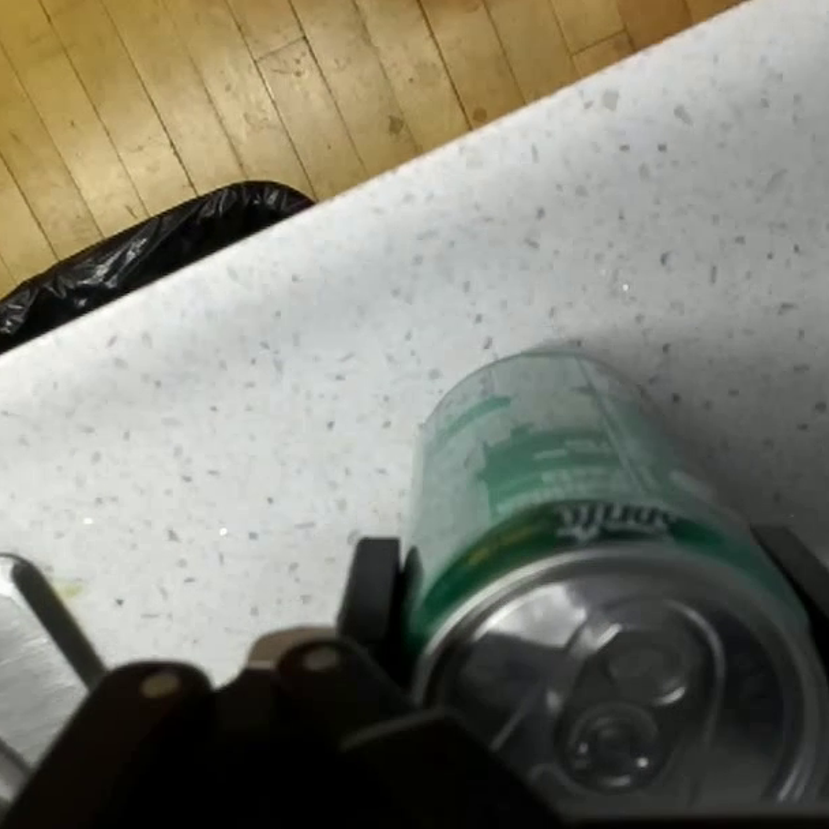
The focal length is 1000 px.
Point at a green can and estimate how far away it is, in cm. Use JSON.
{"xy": [616, 599], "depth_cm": 12.3}
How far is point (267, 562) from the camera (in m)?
0.24
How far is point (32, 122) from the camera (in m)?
1.05
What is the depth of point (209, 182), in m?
1.05
